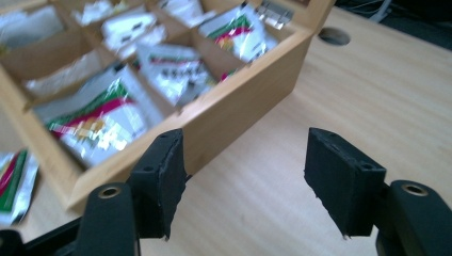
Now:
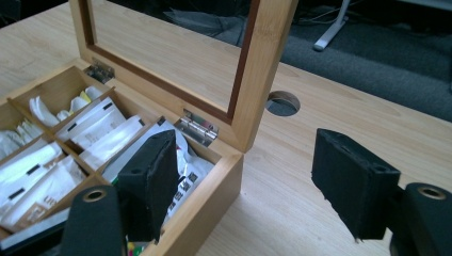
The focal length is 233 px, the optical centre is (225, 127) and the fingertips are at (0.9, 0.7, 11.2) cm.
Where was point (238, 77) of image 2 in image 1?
out of view
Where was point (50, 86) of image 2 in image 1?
out of view
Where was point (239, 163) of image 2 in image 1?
[307, 42]
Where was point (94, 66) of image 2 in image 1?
out of view
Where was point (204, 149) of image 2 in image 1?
[276, 31]
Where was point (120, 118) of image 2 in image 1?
[199, 11]
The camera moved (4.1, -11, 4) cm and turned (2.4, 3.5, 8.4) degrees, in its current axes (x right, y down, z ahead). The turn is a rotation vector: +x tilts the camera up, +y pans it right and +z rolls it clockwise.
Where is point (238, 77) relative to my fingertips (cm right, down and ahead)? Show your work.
Same point in image 1: out of view, so can't triangulate
Depth ≈ 15.8 cm
Right of the camera = (x - centre x) · depth / focal length = (238 - 225) · 15.8 / 233 = 0.9 cm
Down from the camera = (y - centre y) · depth / focal length = (77 - 127) · 15.8 / 233 = -3.4 cm
From the fingertips = (right, down, depth) - fingertips = (0.9, -3.4, 15.8) - (0.9, 0.7, 11.2) = (0.0, -4.1, 4.6) cm
Between the fingers? no
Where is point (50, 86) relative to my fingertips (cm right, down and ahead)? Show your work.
Same point in image 1: out of view, so can't triangulate
Depth ≈ 24.6 cm
Right of the camera ≈ -18.7 cm
Down from the camera ≈ -4.4 cm
From the fingertips = (right, down, depth) - fingertips = (-18.7, -4.4, 24.6) - (0.9, 0.7, 11.2) = (-19.6, -5.1, 13.4) cm
Between the fingers? no
